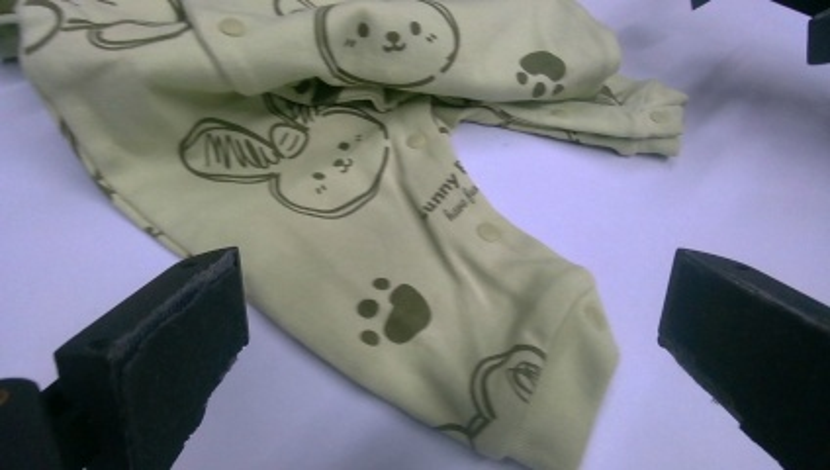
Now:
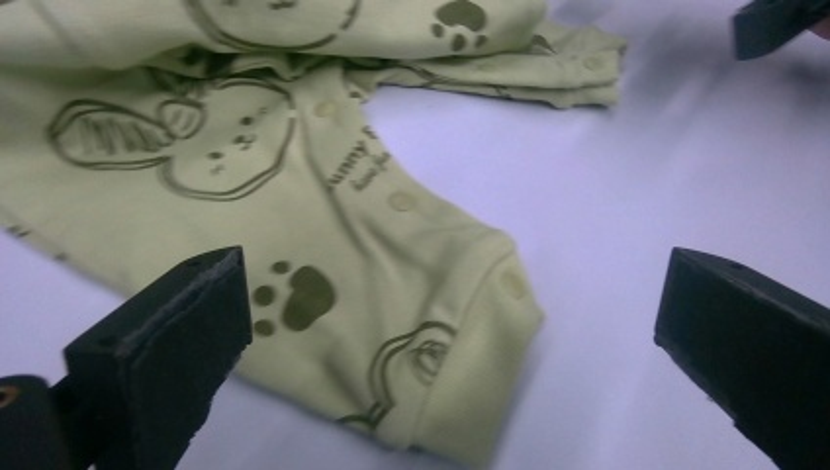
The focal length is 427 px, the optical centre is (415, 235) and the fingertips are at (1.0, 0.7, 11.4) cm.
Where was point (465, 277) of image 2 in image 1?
[553, 307]
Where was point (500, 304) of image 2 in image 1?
[584, 334]
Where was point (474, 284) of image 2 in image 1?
[561, 315]
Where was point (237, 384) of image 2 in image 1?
[348, 387]
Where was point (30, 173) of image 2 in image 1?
[161, 180]
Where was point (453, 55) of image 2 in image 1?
[531, 100]
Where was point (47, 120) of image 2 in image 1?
[182, 135]
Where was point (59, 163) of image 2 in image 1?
[186, 173]
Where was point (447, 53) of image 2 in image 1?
[527, 98]
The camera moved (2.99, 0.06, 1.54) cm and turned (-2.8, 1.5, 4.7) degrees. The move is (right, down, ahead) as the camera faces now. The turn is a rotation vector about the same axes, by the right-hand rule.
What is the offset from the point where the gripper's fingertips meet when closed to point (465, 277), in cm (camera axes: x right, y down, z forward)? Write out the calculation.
Same point in image 1: (553, 307)
Lens distortion: small
Without the rotation = (553, 307) rotated by (2.8, -1.5, -4.7) degrees = (544, 274)
Parallax in x = 544 − 465 = 79 px
Pixels from centre = 544 − 415 = 129 px
Depth = (focal length × move right − pixels from centre × move ahead) / parallax = (427 × 2.99 − 129 × 1.54) / 79 = (1276.73 − 198.66) / 79 = 1078.07 / 79 = 13.6 cm
Right of the camera = (x − centre x) × depth / focal length = (465 − 415) × 13.6 / 427 = 1.6 cm
Down from the camera = (y − centre y) × depth / focal length = (277 − 235) × 13.6 / 427 = 1.3 cm
From the fingertips = (right, down, depth) − fingertips = (1.6, 1.3, 13.6) − (1.0, 0.7, 11.4) = (0.6, 0.6, 2.2) cm
Would the fingertips close on that exact spot? no
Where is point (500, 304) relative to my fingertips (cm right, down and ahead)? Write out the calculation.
Same point in image 1: (584, 334)
Lens distortion: small
Without the rotation = (584, 334) rotated by (2.8, -1.5, -4.7) degrees = (576, 298)
Parallax in x = 576 − 500 = 76 px
Pixels from centre = 576 − 415 = 161 px
Depth = (focal length × move right − pixels from centre × move ahead) / parallax = (427 × 2.99 − 161 × 1.54) / 76 = (1276.73 − 247.94) / 76 = 1028.79 / 76 = 13.5 cm
Right of the camera = (x − centre x) × depth / focal length = (500 − 415) × 13.5 / 427 = 2.7 cm
Down from the camera = (y − centre y) × depth / focal length = (304 − 235) × 13.5 / 427 = 2.2 cm
From the fingertips = (right, down, depth) − fingertips = (2.7, 2.2, 13.5) − (1.0, 0.7, 11.4) = (1.7, 1.5, 2.1) cm
Would the fingertips close on that exact spot? no
